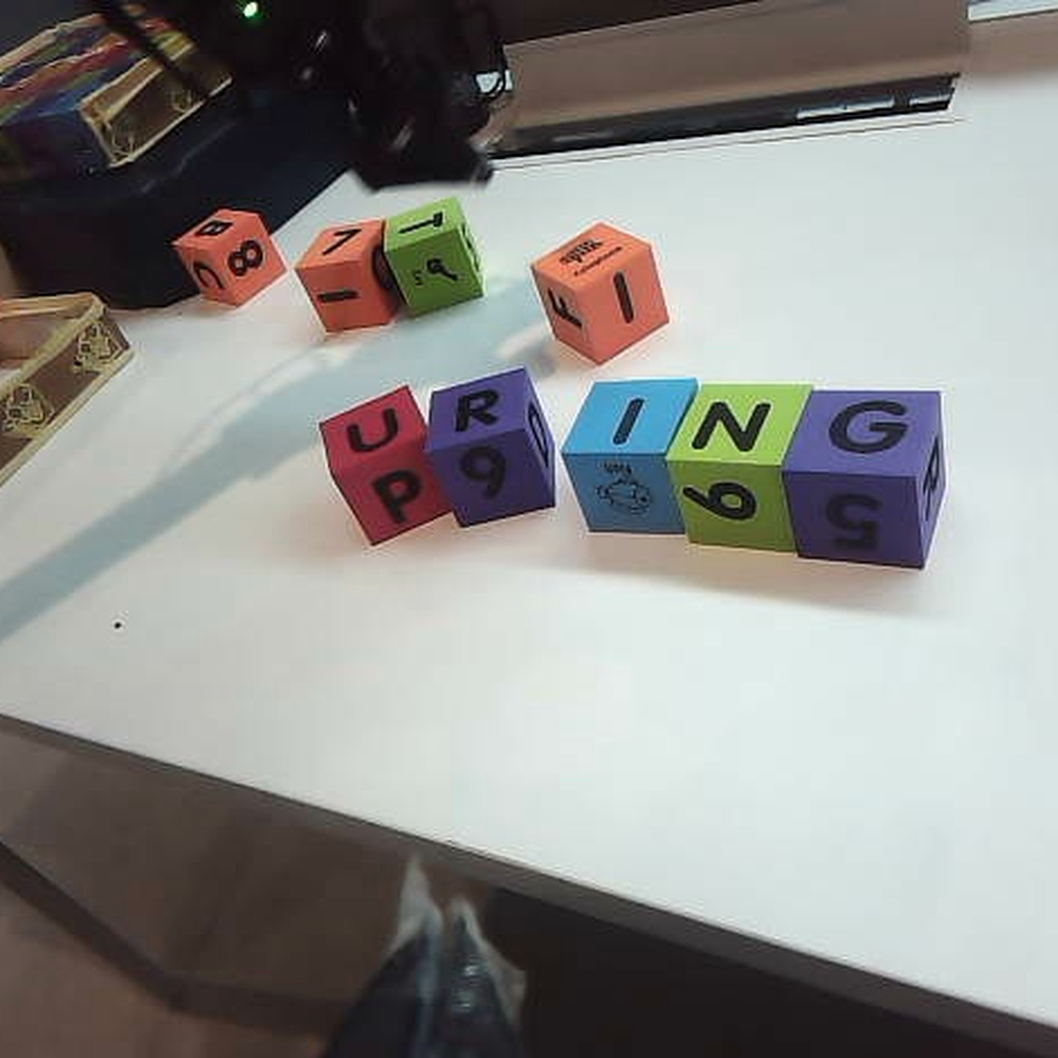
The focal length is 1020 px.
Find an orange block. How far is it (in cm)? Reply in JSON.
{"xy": [600, 290], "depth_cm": 55.8}
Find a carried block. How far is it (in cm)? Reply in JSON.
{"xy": [865, 477], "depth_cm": 38.7}
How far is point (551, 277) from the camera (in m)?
0.57
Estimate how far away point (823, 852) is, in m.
0.34
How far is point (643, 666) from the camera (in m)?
0.42
